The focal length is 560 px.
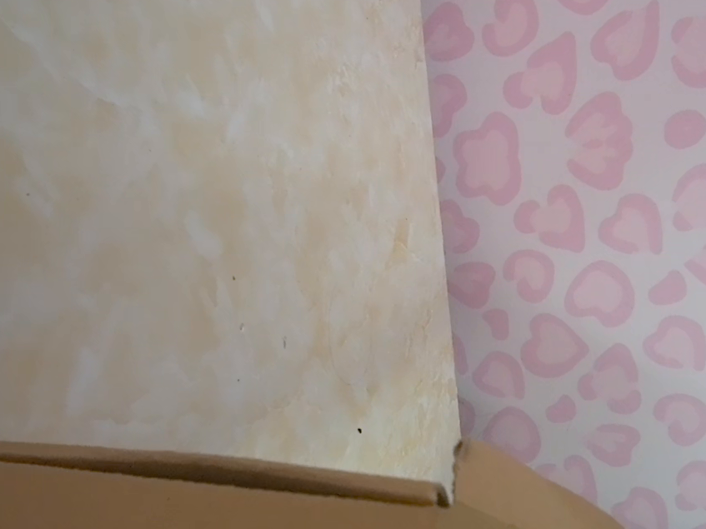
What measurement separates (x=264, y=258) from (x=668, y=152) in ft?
1.476

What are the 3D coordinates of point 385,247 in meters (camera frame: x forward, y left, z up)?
(0.470, -0.028, 0.010)

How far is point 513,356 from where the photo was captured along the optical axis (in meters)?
0.660

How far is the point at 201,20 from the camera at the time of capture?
0.964ft

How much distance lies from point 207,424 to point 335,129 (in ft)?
0.717

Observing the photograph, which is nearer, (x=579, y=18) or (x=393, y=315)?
(x=393, y=315)

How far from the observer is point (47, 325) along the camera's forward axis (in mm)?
204

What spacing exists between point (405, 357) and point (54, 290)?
0.329 meters

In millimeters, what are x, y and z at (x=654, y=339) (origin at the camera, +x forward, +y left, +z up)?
(587, -334, -78)

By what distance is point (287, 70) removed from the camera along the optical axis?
1.176ft

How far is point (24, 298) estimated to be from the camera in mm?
198

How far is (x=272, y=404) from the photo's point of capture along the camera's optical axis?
312 mm

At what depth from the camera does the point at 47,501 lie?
0.149 metres

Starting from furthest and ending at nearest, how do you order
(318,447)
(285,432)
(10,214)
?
1. (318,447)
2. (285,432)
3. (10,214)

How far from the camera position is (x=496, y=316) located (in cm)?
66.1

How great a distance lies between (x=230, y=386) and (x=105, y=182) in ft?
0.350

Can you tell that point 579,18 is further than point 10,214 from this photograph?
Yes

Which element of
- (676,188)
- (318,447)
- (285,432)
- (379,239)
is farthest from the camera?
(676,188)

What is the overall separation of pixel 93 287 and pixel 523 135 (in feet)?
1.659

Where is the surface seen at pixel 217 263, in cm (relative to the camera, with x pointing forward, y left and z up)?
(28.4, 6.6, -0.2)

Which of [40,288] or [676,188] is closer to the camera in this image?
[40,288]

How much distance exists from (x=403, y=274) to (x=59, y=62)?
12.74 inches

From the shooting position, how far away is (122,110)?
0.245 meters
